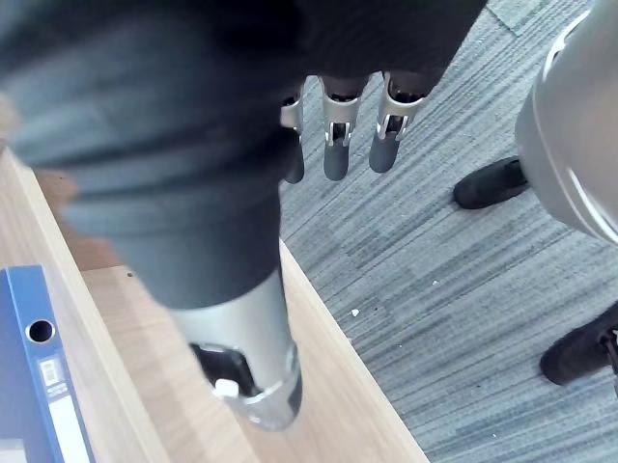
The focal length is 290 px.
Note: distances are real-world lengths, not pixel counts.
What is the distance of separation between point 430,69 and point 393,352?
25.36 inches

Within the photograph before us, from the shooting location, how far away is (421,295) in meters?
0.59

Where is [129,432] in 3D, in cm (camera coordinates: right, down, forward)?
(-16.7, 18.7, 28.8)

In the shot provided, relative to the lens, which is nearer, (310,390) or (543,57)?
(543,57)

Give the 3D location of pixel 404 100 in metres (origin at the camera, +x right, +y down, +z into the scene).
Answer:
(0.045, -0.061, 0.125)

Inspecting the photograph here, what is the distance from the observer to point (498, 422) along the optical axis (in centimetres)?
54.8

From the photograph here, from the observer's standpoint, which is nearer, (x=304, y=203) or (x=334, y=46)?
(x=334, y=46)

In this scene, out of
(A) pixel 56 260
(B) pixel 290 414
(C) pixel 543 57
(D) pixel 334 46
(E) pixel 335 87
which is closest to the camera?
(D) pixel 334 46

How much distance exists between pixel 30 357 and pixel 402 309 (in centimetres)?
58.6

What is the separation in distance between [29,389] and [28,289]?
10.4 centimetres

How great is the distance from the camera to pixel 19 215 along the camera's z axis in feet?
1.16

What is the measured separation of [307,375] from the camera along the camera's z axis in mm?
652

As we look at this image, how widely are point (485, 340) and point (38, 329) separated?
2.240 feet

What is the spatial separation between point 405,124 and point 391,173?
1.601 feet

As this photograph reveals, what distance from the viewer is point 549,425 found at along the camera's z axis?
51.3cm

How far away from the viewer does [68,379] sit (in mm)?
328

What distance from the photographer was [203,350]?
2.48 inches

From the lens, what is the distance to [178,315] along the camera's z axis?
0.06 m

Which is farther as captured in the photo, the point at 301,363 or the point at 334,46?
the point at 301,363

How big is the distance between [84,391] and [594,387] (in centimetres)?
75.5

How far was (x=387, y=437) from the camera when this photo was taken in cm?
58.6

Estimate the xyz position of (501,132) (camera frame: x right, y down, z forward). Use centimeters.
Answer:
(35.5, -19.4, 51.3)

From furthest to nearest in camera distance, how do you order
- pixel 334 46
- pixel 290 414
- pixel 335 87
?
1. pixel 335 87
2. pixel 290 414
3. pixel 334 46
